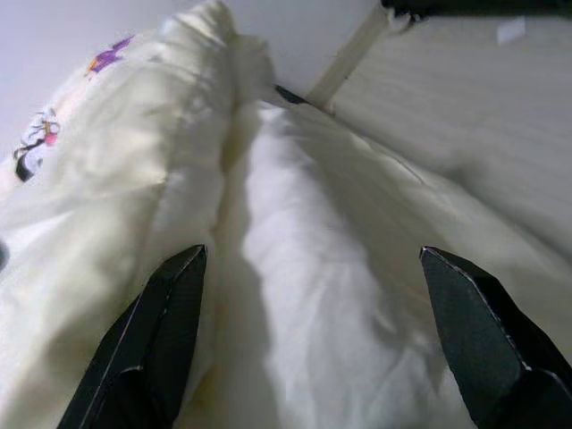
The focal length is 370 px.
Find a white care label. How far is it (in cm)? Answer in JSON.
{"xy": [511, 30], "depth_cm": 84.6}
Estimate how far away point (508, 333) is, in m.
0.072
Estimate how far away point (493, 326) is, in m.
0.076
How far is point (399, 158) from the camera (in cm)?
33.2
